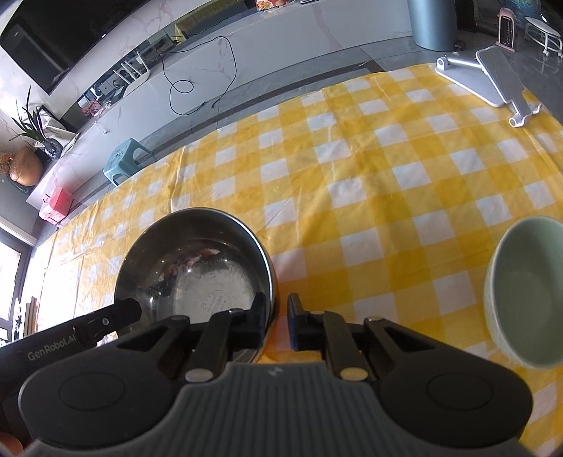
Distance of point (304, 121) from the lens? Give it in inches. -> Point (304, 121) sits about 11.8 in away.
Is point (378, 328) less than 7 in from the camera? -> yes
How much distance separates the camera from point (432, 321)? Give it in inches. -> Around 6.3 in.
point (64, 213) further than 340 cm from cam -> no
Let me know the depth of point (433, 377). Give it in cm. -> About 5.0 cm from the camera.
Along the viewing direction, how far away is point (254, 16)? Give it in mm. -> Maybe 985 mm.
